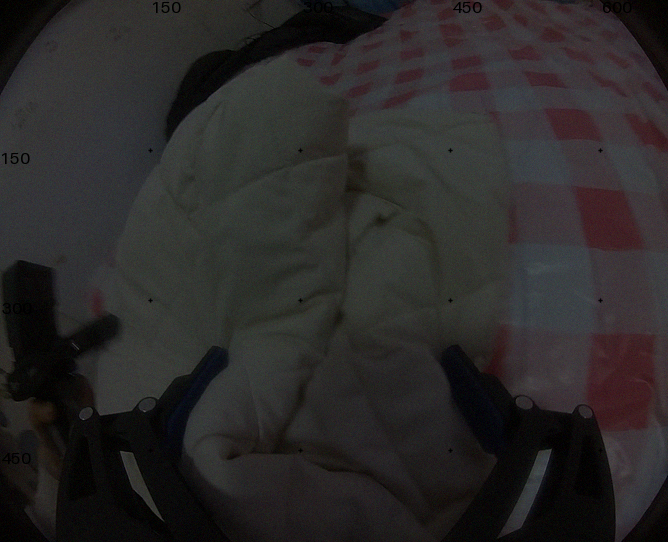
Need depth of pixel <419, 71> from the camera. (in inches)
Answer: 12.1 in.
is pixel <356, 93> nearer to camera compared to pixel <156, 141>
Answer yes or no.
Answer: Yes.
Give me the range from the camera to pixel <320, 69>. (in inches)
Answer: 20.7 in.
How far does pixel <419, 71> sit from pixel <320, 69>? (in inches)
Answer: 14.3 in.
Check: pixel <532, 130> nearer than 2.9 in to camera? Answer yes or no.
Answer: No.
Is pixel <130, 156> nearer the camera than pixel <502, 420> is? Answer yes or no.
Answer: No.
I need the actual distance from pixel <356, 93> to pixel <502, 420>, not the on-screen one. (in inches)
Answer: 19.8 in.
